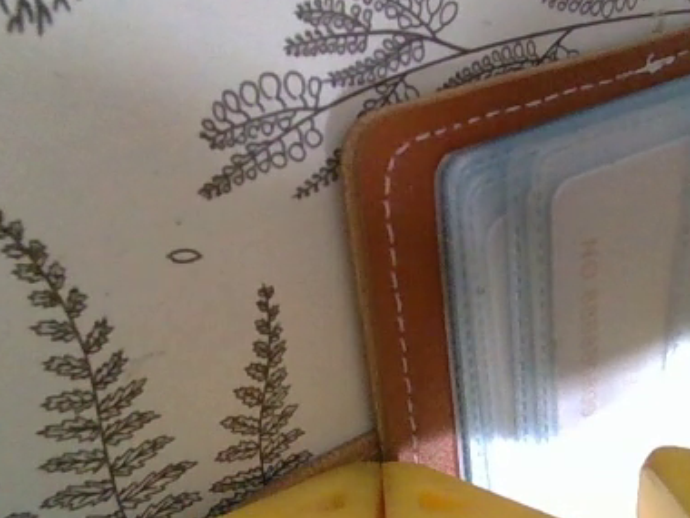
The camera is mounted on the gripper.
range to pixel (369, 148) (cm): 7.4
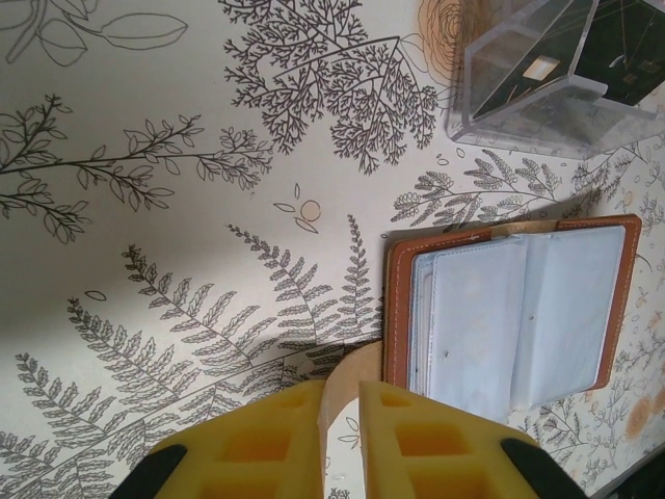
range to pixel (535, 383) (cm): 20.9
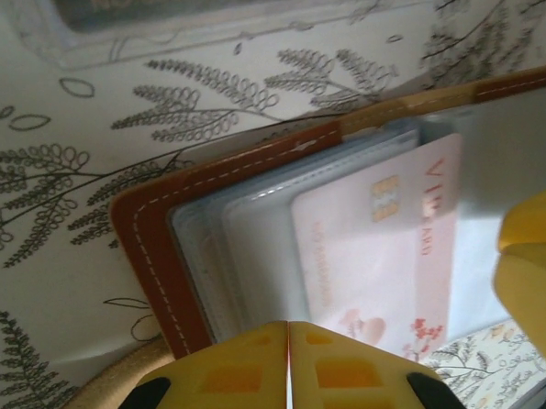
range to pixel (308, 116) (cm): 8.9
